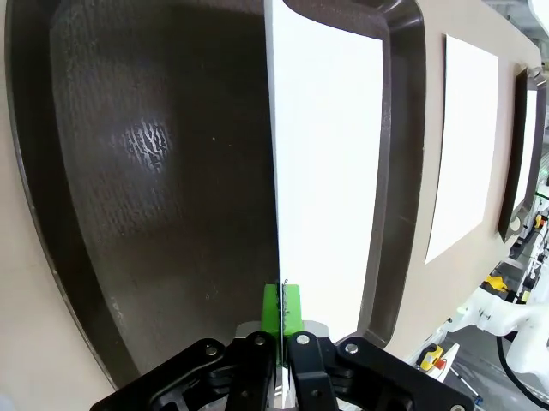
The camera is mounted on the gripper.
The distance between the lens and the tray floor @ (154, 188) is 16.6 cm.
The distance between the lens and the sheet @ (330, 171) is 23.2 cm.
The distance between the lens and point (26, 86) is 10.1 cm.
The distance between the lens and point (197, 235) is 19.0 cm.
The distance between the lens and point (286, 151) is 20.4 cm.
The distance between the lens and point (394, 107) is 24.6 cm.
